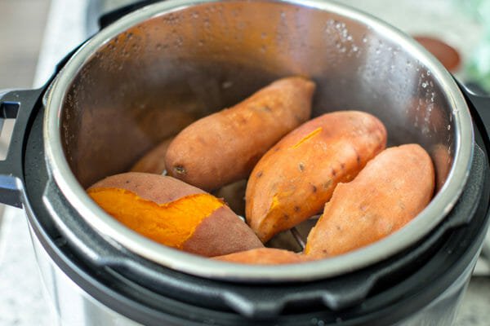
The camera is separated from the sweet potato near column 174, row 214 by 55 centimeters.
